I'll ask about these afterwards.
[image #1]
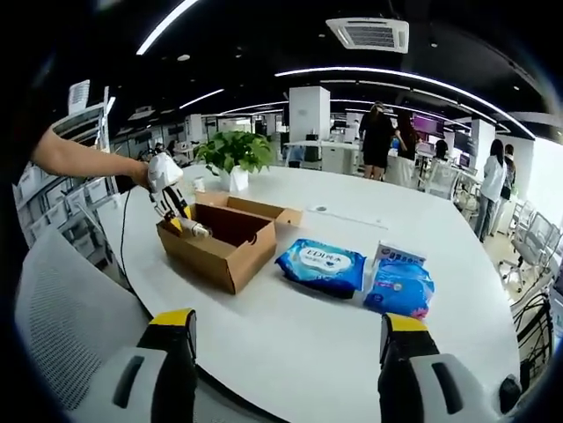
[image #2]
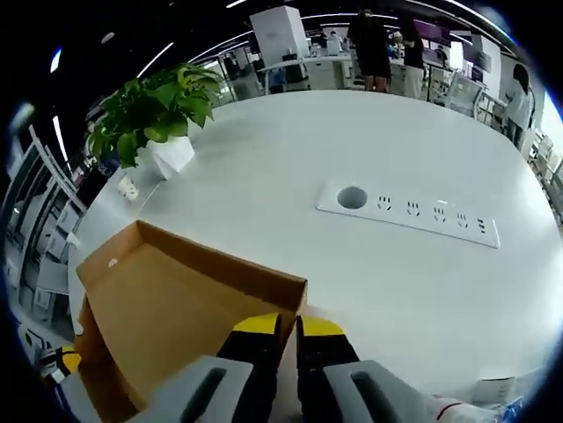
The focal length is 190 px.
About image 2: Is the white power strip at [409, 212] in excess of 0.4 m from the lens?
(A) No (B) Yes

A

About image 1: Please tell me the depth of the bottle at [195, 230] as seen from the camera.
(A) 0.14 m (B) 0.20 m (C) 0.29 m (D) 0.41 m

D

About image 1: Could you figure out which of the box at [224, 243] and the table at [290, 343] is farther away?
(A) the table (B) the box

B

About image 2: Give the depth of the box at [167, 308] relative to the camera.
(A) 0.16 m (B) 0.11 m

A

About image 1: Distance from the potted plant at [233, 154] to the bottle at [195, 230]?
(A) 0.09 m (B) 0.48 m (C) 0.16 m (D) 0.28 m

B

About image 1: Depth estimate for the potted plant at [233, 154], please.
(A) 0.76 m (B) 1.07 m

A

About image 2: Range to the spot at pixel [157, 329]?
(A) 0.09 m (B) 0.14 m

B

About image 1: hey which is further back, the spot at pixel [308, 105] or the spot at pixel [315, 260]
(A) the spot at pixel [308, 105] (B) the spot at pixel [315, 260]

A

